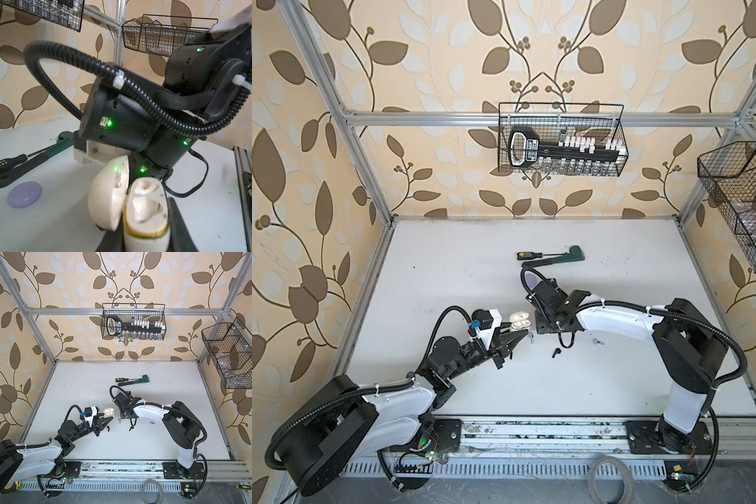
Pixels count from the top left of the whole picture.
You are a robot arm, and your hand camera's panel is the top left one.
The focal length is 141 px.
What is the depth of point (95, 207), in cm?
6.5
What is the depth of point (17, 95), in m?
0.482
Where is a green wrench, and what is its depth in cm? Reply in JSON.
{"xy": [55, 148], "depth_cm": 39.5}
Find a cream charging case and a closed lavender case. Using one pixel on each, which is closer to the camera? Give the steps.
Cream charging case: at (145, 209), depth: about 6.3 cm
Closed lavender case: at (24, 194), depth: about 26.1 cm
Compare the depths: 6.3 < 26.1
Answer: cream charging case
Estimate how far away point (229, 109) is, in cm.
12.4
